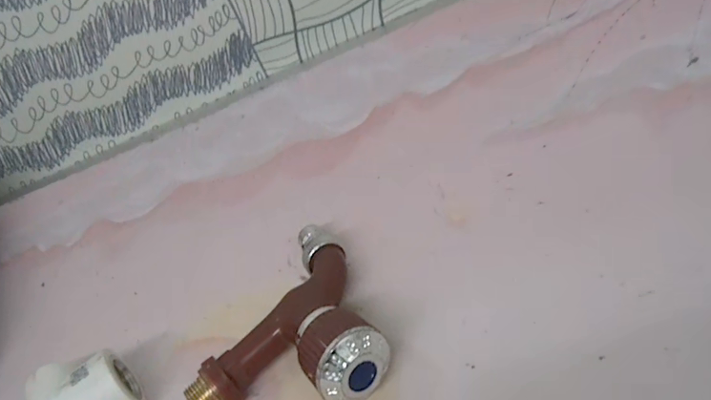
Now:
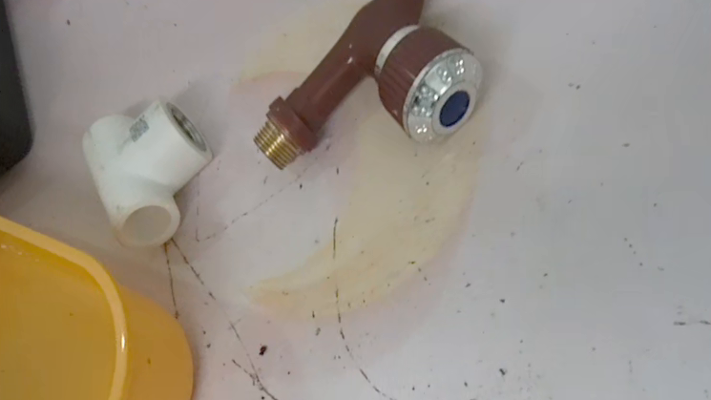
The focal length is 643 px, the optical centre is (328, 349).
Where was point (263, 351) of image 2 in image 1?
out of view
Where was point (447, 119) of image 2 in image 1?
[356, 385]
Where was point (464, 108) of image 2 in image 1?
[372, 376]
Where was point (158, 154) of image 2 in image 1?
[93, 398]
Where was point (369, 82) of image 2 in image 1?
[292, 350]
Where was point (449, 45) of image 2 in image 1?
[359, 323]
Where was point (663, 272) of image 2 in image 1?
out of view
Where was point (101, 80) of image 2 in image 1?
[60, 334]
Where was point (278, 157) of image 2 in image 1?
out of view
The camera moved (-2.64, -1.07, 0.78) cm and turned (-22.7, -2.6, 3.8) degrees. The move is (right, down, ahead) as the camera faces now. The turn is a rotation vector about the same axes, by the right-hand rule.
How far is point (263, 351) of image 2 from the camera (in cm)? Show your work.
Match in image 1: out of view, so can't triangulate
Depth by eye ~ 30.8 cm
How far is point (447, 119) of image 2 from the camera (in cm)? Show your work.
Match in image 1: (356, 385)
Lens distortion: small, but non-square pixels can throw off triangulation
Depth by eye ~ 26.4 cm
